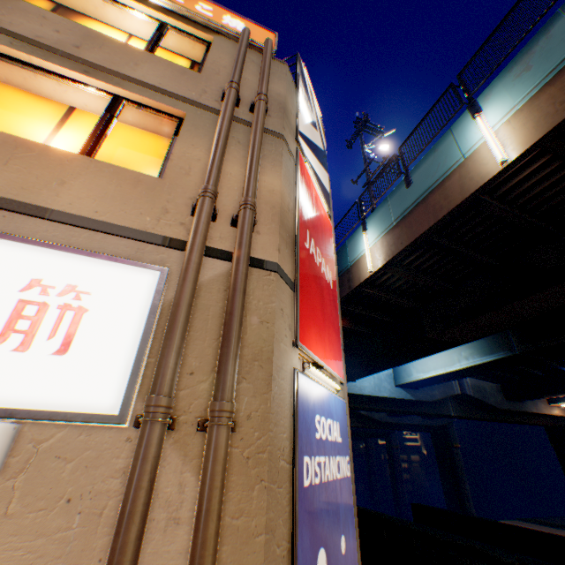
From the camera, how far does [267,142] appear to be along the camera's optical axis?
517cm

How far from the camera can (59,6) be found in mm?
5789

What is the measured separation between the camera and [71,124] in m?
4.50

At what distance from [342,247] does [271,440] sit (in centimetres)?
1103

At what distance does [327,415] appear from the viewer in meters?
4.52

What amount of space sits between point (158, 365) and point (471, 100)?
397 inches

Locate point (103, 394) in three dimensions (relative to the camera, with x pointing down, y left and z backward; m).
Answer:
(0.93, 1.48, -2.34)

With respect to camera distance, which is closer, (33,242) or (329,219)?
(33,242)

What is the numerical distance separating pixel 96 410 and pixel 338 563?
12.5 ft

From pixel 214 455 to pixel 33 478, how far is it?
1348 millimetres

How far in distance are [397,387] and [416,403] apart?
2.87 metres

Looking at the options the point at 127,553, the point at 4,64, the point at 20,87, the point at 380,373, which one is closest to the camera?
the point at 127,553

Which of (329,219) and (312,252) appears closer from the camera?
(312,252)

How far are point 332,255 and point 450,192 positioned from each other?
3.83 meters

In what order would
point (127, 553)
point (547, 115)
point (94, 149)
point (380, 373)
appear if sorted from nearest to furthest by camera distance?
point (127, 553) < point (94, 149) < point (547, 115) < point (380, 373)

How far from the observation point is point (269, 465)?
2760 mm

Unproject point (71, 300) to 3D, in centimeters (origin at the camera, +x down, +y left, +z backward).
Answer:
(17, 193, -259)

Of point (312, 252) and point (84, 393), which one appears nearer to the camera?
point (84, 393)

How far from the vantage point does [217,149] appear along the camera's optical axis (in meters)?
4.04

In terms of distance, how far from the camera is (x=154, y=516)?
2275mm

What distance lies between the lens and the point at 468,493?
116 ft

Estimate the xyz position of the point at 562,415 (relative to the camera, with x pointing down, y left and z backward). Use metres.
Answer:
(11.85, -24.99, -25.19)

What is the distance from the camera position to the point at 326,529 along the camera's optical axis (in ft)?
11.8
